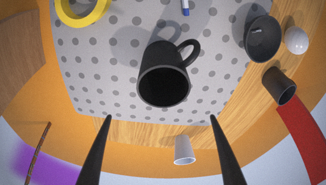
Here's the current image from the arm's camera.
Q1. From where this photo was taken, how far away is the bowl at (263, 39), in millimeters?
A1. I'd say 204 millimeters.

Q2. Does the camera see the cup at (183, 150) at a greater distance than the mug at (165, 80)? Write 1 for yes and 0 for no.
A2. 1

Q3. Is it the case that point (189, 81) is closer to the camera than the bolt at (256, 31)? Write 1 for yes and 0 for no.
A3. 1

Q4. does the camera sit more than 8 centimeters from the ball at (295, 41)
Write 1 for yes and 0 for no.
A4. 1

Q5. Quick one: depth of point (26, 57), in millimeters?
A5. I'd estimate 614 millimeters.

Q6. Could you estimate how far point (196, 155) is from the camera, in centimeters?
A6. That's 237.3 centimeters.

